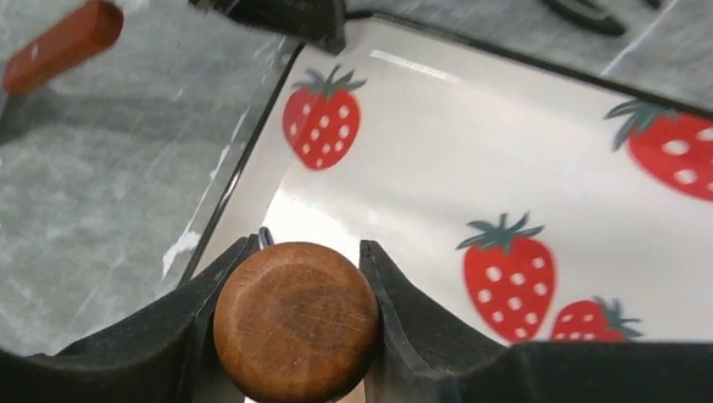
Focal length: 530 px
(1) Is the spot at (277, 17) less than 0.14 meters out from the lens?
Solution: nope
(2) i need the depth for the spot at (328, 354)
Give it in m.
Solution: 0.090 meters
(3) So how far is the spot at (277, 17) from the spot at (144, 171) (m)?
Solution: 0.130 meters
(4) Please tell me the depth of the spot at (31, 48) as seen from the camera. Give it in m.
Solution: 0.279 meters
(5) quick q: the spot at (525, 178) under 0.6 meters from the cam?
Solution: yep
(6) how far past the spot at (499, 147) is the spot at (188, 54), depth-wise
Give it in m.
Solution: 0.046 meters
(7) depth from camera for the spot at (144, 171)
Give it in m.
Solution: 0.325 meters
